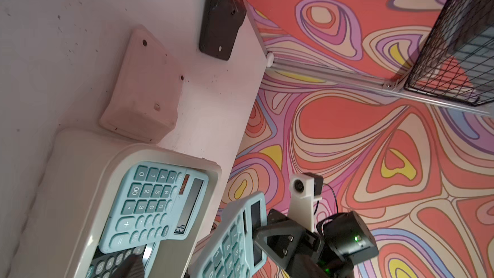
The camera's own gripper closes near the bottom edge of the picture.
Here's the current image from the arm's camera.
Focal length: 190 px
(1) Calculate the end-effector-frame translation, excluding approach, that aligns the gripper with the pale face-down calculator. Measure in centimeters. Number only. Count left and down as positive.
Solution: (12.7, -5.0)
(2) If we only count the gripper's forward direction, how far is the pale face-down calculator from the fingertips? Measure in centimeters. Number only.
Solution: 23.9
